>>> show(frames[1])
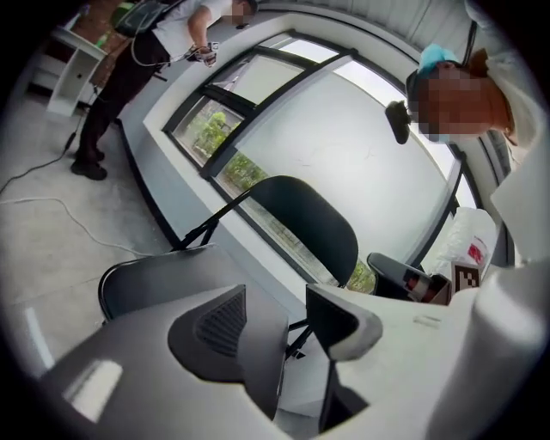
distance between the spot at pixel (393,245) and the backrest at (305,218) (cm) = 90.5
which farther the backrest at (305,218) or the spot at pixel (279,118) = spot at pixel (279,118)
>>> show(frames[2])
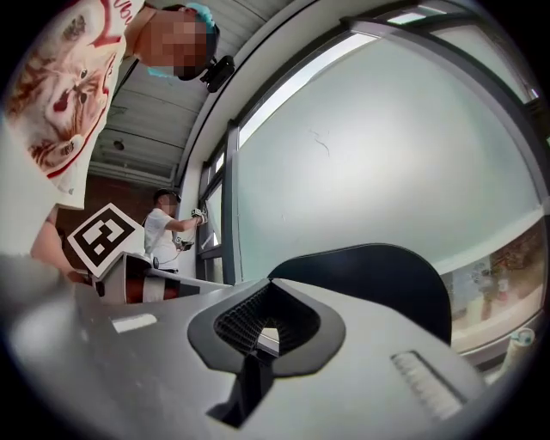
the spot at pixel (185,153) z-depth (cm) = 174.0
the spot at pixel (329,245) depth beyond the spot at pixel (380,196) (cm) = 11.4
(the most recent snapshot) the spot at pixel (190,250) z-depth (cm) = 141.7
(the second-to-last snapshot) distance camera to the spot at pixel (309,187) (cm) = 43.7
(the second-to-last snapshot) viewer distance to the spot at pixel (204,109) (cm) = 96.8
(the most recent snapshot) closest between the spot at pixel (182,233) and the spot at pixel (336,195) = spot at pixel (336,195)
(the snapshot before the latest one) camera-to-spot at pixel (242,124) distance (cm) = 79.8
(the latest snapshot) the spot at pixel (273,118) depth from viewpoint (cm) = 83.7
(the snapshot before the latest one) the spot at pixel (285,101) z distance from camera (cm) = 82.5
